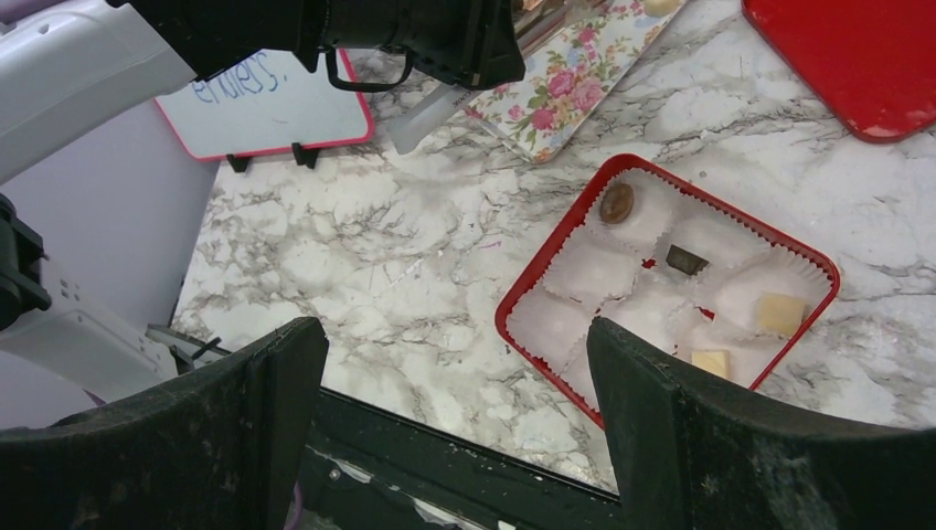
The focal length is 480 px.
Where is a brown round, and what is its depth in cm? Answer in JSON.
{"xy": [618, 195], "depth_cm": 41.3}
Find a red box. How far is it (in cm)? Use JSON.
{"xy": [625, 162], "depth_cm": 39.6}
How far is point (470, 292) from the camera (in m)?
0.49
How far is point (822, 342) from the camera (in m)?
0.34
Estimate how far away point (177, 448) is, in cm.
7.5
